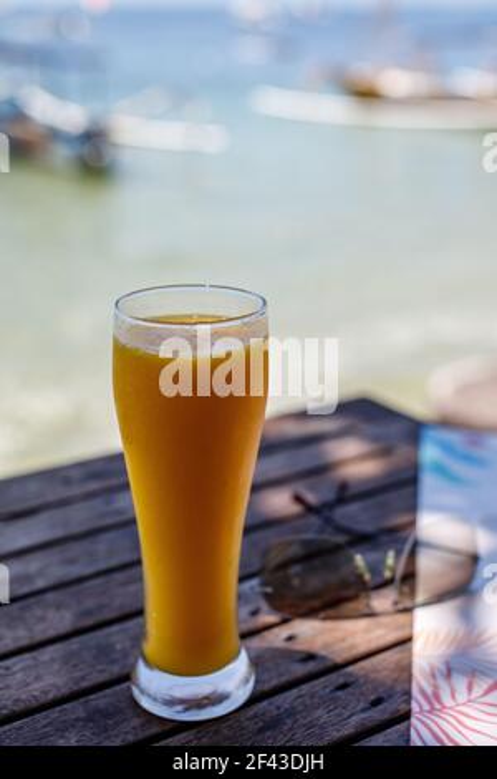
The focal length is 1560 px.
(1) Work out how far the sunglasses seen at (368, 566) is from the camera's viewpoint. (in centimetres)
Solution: 87.7
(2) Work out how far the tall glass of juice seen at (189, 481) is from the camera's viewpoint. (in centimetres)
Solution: 73.0
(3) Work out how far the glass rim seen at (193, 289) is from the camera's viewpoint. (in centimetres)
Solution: 76.0
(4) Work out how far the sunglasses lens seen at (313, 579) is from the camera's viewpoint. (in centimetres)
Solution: 85.9
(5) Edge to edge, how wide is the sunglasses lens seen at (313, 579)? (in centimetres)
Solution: 5.8
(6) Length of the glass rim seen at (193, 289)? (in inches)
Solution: 2.8
